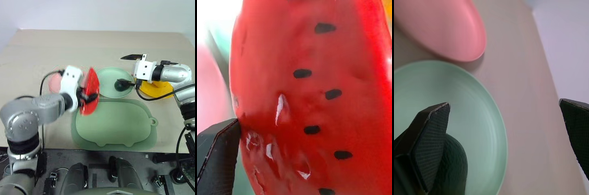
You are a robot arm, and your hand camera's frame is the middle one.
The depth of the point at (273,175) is 8.4 cm.
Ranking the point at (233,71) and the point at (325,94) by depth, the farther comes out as the point at (233,71).
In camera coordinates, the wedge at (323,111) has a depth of 6.3 cm.
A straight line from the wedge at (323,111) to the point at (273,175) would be 3.6 cm long.
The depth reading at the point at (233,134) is 9.1 cm.
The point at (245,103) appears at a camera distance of 9.4 cm.
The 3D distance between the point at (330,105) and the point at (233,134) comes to 4.6 cm.
